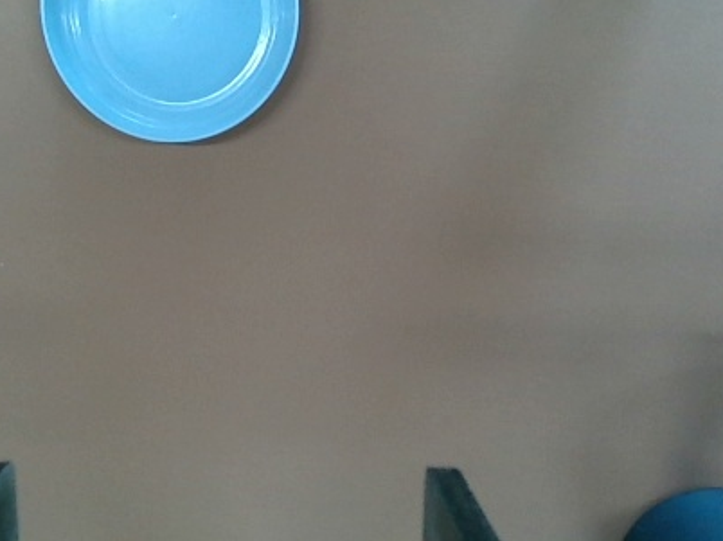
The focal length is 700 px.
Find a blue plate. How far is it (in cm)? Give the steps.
Pixel: (169, 6)
Edge pixels: (40, 7), (299, 7)
Size in pixels = 299 - 40 = 259 px
Real size ≈ 20.1 cm
Distance = focal length × real size / size in pixels = 700 × 20.1 / 259 = 54.3 cm
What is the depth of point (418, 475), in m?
0.631
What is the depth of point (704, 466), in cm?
61.6
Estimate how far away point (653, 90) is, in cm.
54.7
